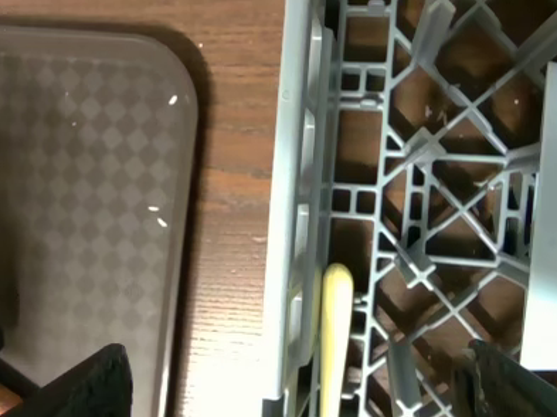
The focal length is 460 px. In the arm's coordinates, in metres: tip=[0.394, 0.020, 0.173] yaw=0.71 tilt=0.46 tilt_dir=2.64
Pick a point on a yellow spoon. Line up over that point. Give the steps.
Yellow spoon: pixel (338, 278)
Where the gripper would land: (337, 280)
Error right in the picture ≈ 0.000 m
Error up in the picture ≈ 0.001 m
Picture right, in the arm's axes = (cos(yaw), sin(yaw)) = (cos(0.71), sin(0.71)) = (0.758, 0.652)
Picture up, in the arm's axes = (-sin(yaw), cos(yaw)) = (-0.652, 0.758)
Move = error right · picture right + error up · picture up = 0.000 · (0.758, 0.652) + 0.001 · (-0.652, 0.758) = (-0.001, 0.001) m
Target = tip + move = (0.394, 0.020) + (-0.001, 0.001) = (0.393, 0.021) m
Length of the move = √((-0.001)² + 0.001²) = 0.001 m
Lined up already (within 0.02 m)? 0.001 < 0.02, so yes
